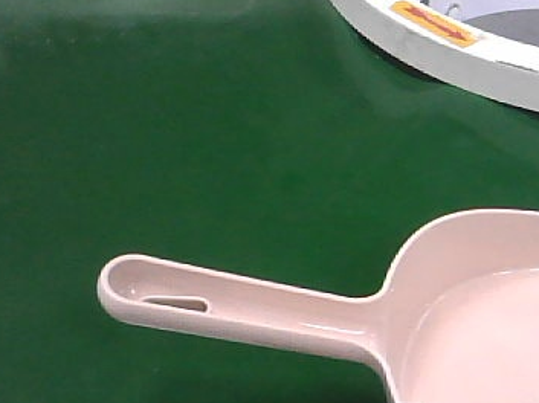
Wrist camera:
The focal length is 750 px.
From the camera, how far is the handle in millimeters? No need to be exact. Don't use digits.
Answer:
Three hundred twenty-four millimetres
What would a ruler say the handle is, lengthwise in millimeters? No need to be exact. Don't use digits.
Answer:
One hundred twenty millimetres
